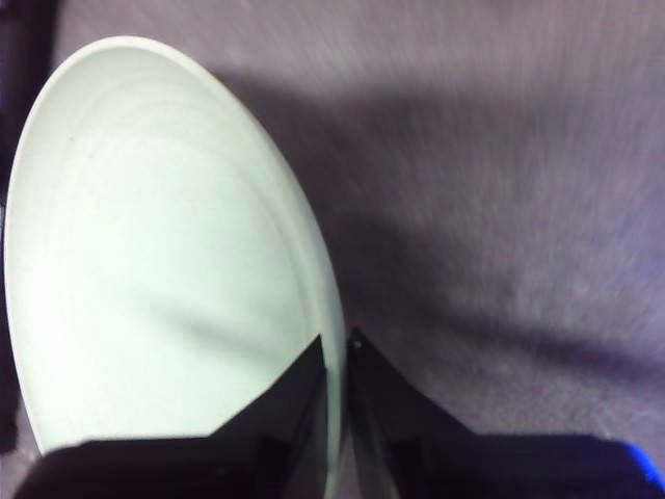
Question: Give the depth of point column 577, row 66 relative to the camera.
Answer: 15 centimeters.

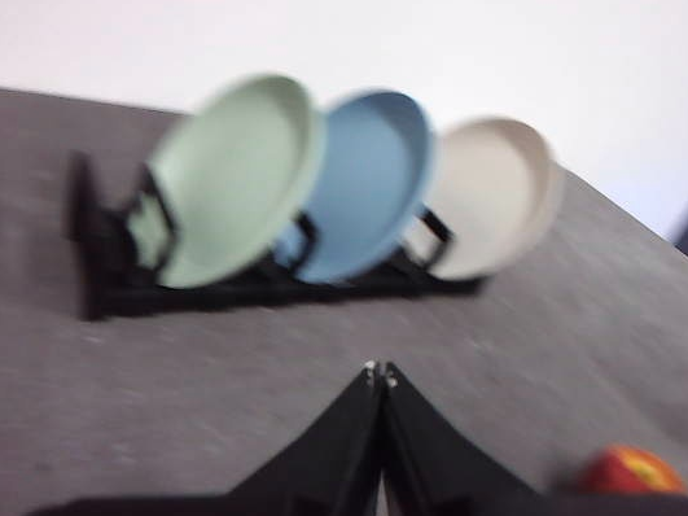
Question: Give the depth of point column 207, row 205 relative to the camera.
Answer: 52 centimeters.

